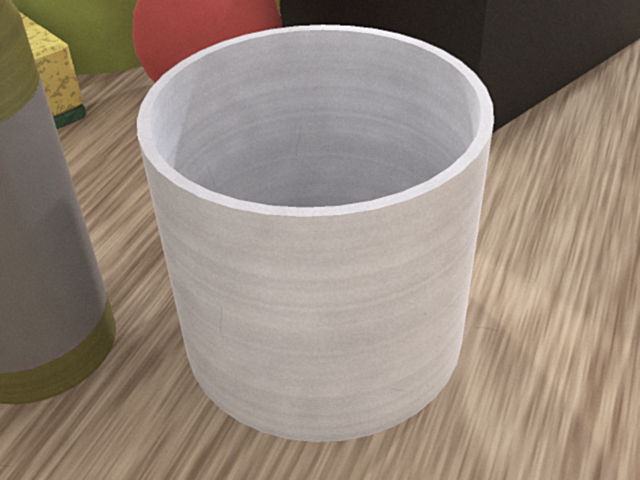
What's the distance to the mug at (319, 278) from the camera position (mm)? A rough figure will do.
=> The depth is 172 millimeters.
What's the distance to the point at (458, 357) from the camera position (mm)? A rough figure will do.
=> The depth is 235 millimeters.
What's the distance to the point at (580, 97) from the camera position (mm)? A rough figure will do.
=> The depth is 349 millimeters.
